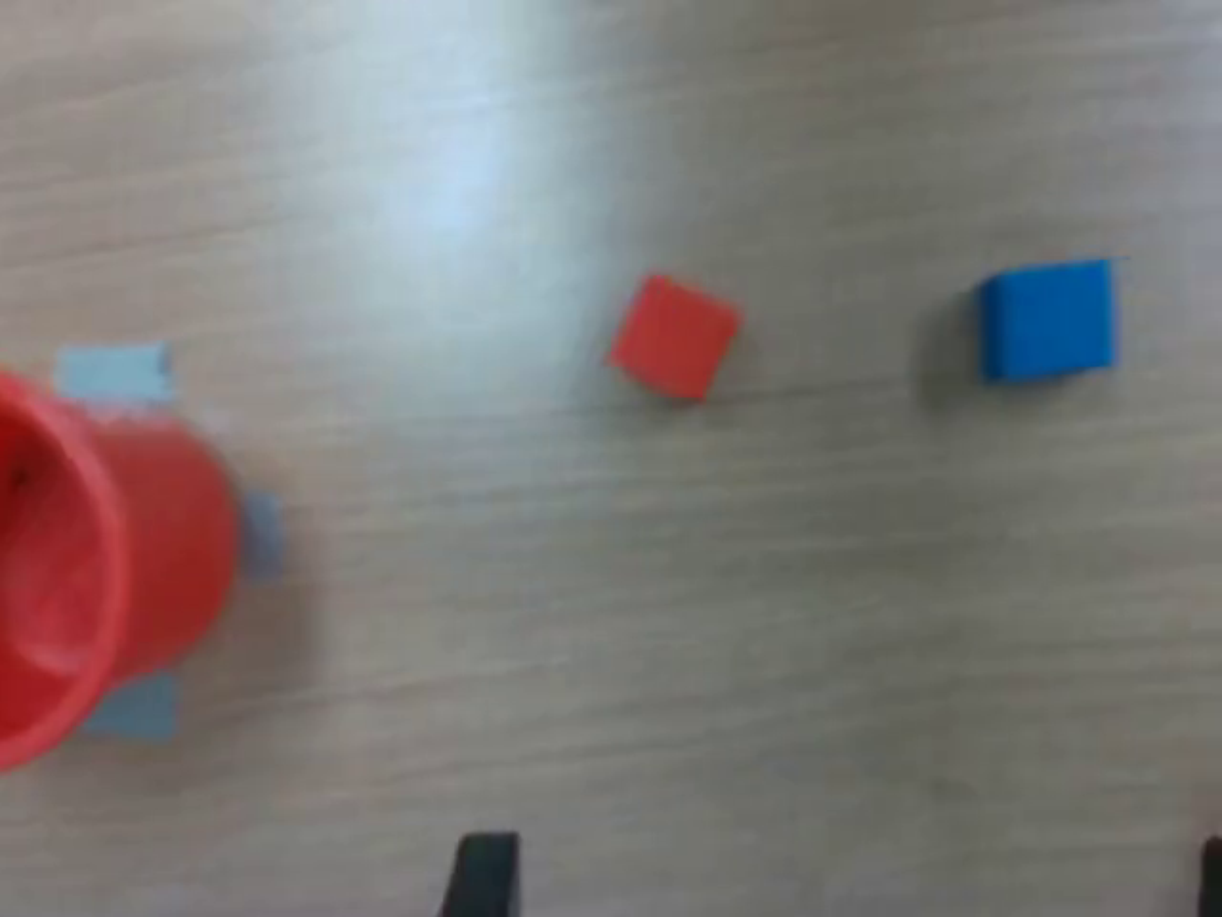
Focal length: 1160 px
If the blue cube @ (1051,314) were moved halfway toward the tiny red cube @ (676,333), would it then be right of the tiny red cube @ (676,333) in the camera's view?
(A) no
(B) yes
B
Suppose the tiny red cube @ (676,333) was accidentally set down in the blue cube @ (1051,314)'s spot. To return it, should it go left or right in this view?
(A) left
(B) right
A
